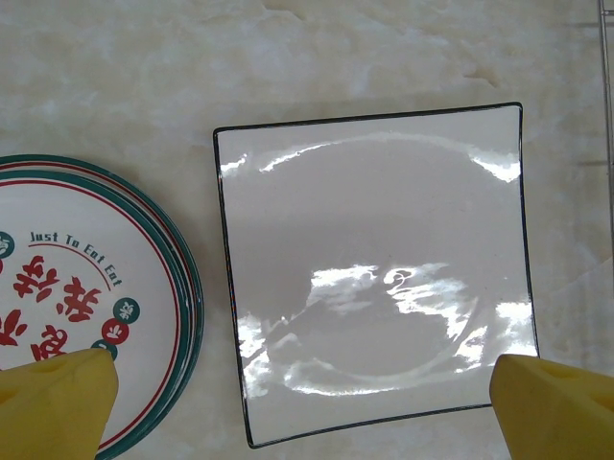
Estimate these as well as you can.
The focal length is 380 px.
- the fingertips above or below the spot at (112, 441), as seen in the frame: above
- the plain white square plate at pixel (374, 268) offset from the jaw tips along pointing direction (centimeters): 17
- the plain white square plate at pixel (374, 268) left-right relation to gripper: right
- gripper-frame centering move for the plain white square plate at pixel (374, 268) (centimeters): 5 right and 7 down
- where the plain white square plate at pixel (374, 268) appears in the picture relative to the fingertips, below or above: above
